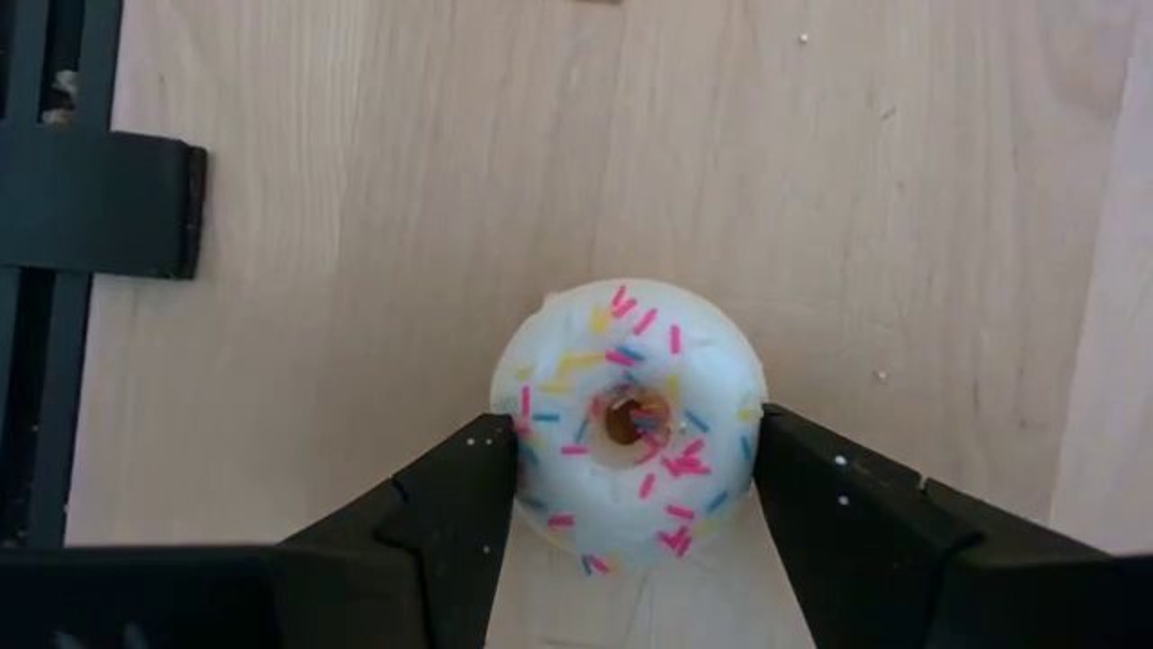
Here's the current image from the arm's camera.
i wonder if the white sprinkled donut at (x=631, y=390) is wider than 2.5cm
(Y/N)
Y
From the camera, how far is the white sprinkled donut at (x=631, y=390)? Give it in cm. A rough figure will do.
10cm
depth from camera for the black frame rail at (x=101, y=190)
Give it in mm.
101mm
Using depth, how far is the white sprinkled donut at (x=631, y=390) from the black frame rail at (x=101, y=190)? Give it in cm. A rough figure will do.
10cm
